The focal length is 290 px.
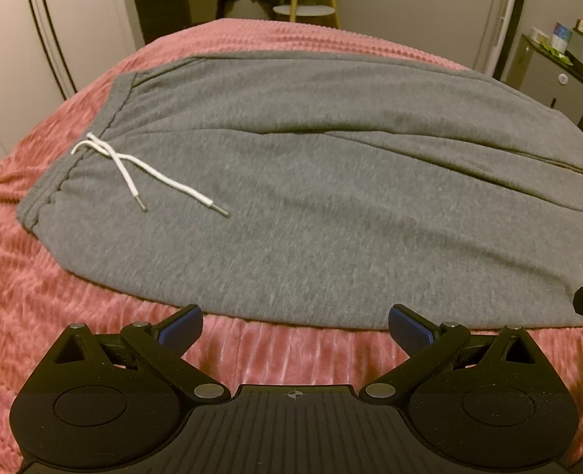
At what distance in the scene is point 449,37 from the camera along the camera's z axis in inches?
51.09

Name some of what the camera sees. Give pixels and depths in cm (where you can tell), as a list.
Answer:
- pink ribbed bedspread (32, 290)
- white drawstring (127, 175): 27.3 cm

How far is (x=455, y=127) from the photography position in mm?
307

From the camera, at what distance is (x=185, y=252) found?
233 millimetres

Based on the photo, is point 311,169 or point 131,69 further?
point 131,69

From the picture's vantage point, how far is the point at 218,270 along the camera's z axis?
8.83 inches

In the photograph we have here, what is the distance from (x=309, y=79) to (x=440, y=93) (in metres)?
0.207

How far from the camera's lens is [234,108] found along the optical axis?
315 millimetres

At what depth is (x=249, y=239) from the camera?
24.1 cm

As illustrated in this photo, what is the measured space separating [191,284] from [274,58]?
39.5 centimetres

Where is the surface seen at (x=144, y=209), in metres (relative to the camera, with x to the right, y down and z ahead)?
(-0.143, -0.027, 0.259)

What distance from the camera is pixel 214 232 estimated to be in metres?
0.245

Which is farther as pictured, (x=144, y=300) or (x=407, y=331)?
(x=144, y=300)

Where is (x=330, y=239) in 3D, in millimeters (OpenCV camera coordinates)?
(32, 2, 240)

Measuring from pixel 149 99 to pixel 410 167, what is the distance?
359 mm

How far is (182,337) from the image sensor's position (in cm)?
11.2

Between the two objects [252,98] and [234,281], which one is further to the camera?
[252,98]

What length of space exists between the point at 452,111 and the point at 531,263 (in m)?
0.236
